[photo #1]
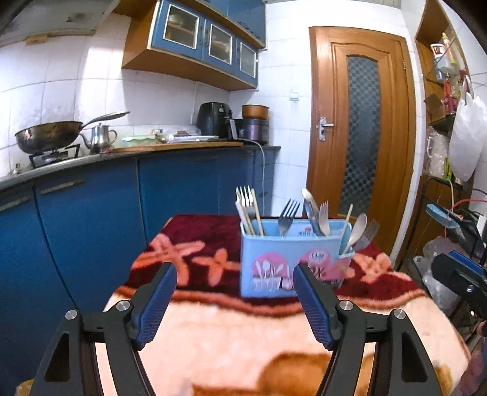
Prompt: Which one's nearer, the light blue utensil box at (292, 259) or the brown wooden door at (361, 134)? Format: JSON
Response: {"estimate": "light blue utensil box"}

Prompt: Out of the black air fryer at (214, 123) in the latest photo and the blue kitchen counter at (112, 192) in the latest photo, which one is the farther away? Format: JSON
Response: {"estimate": "black air fryer"}

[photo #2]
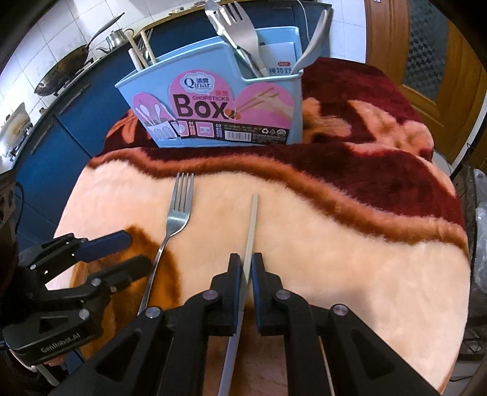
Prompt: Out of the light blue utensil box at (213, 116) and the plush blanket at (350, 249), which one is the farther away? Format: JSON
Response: {"estimate": "light blue utensil box"}

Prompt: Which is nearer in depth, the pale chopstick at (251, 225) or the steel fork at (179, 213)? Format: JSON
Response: {"estimate": "pale chopstick"}

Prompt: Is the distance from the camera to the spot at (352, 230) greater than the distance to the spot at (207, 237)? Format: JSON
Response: {"estimate": false}

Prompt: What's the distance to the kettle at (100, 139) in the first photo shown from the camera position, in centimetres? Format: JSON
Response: {"estimate_cm": 77.9}

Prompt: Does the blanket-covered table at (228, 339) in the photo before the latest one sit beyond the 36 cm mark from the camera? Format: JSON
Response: {"estimate": false}

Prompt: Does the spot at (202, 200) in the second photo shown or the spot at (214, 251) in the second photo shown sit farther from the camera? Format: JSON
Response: {"estimate": "spot at (202, 200) in the second photo shown"}

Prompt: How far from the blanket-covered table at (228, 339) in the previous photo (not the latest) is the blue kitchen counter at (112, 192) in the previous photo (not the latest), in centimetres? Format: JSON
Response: {"estimate_cm": 57.5}

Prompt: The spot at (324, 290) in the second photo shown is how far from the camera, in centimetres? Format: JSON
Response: {"estimate_cm": 10.3}

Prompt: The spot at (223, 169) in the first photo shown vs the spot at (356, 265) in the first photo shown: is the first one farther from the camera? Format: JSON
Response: {"estimate": true}

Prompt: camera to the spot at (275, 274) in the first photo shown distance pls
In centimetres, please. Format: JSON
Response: {"estimate_cm": 27.0}

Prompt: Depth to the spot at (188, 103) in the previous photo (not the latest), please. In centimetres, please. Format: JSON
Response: {"estimate_cm": 133.5}

